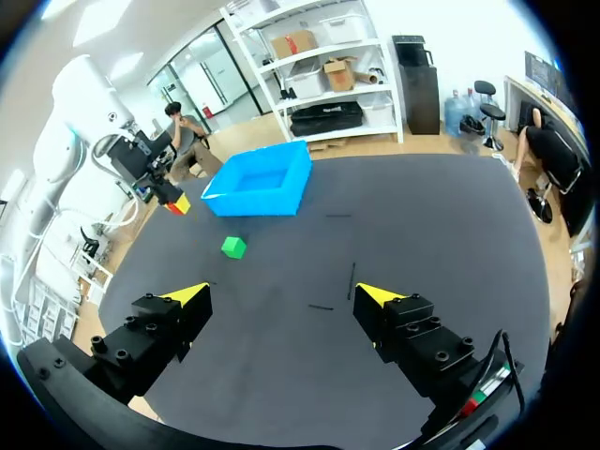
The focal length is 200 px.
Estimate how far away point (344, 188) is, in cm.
38.4
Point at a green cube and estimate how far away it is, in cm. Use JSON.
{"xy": [232, 246], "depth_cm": 35.4}
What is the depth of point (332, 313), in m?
0.240
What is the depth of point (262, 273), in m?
0.326
